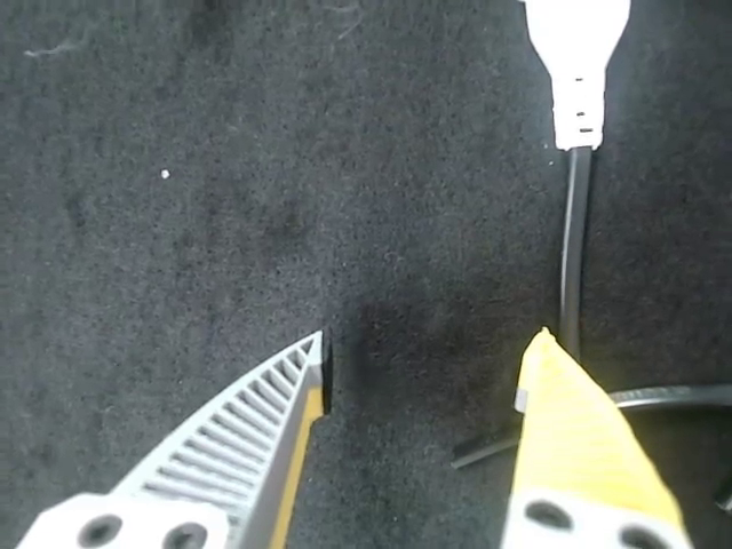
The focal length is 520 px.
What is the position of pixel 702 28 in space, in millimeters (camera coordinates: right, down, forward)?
(78, -54, 115)

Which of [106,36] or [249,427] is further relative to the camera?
[106,36]

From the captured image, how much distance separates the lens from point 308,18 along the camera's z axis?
129mm

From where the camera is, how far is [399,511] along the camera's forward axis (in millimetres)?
135

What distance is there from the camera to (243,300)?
0.137 meters

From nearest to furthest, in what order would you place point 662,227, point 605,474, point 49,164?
1. point 605,474
2. point 662,227
3. point 49,164

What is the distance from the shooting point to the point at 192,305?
14.0cm

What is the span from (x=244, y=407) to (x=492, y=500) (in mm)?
72

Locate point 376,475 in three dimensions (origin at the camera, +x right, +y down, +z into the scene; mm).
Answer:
(6, 54, 135)

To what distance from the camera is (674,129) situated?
11.8cm

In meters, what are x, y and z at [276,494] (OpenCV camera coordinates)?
(-0.013, 0.039, 0.089)

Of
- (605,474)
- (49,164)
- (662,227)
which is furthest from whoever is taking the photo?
(49,164)

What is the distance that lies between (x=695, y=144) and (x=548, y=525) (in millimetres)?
92

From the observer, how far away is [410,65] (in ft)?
0.413

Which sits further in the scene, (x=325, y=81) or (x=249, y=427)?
(x=325, y=81)

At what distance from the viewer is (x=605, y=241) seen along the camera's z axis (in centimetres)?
12.2

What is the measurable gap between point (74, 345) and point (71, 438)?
2.7 cm

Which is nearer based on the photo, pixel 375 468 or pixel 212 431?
pixel 212 431

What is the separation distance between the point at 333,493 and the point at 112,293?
80mm

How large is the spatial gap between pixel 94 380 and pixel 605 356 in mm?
135

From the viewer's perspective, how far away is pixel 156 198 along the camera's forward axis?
139mm

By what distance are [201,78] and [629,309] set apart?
120 mm

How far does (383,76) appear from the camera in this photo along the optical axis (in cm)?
12.7
